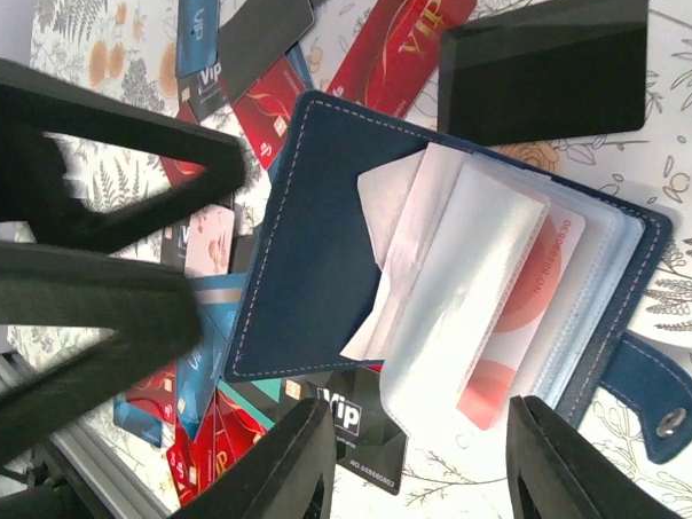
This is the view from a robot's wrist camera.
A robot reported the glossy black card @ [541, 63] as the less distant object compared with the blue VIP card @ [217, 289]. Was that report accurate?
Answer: yes
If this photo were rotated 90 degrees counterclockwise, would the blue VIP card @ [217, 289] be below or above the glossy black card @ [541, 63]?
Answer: below
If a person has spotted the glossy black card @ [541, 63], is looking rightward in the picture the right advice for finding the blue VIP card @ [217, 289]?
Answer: no
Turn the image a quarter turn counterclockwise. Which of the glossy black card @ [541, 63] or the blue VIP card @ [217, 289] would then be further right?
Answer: the blue VIP card
